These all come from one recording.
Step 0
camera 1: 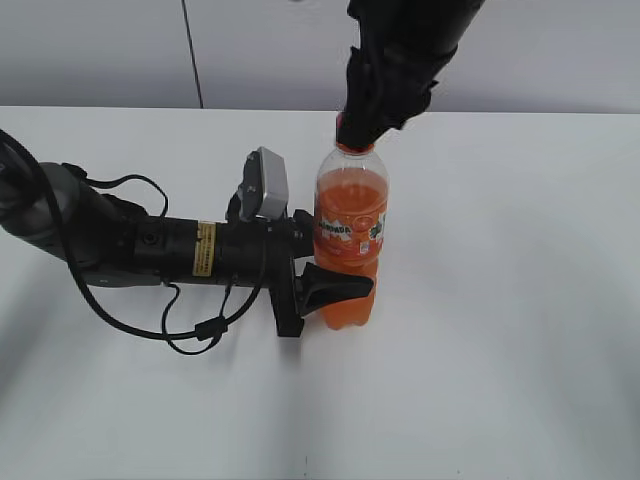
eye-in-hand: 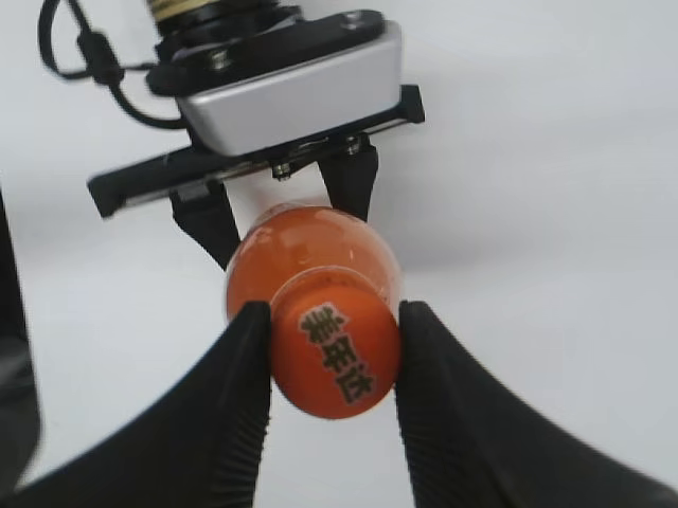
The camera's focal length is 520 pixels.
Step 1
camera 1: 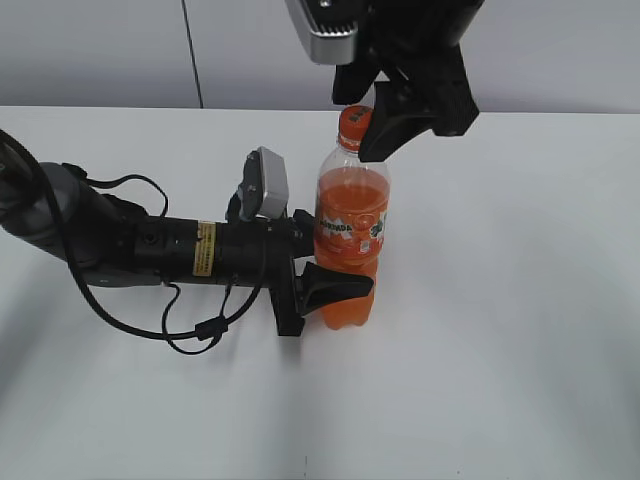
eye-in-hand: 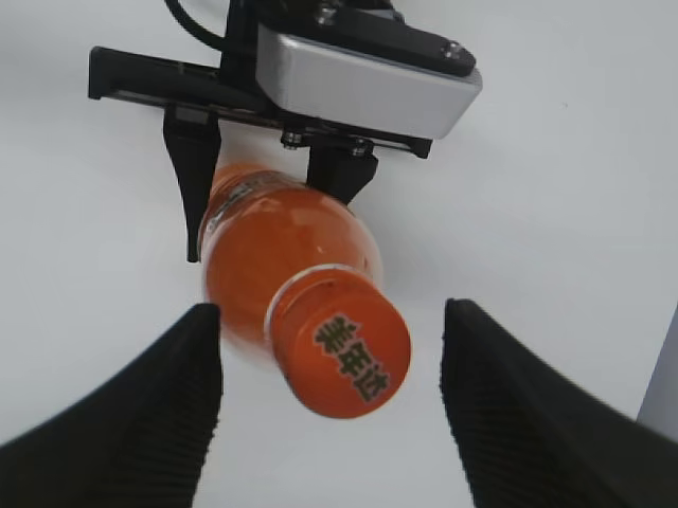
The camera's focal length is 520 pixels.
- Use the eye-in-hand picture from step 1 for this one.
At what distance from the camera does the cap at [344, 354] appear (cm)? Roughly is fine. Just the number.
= 11
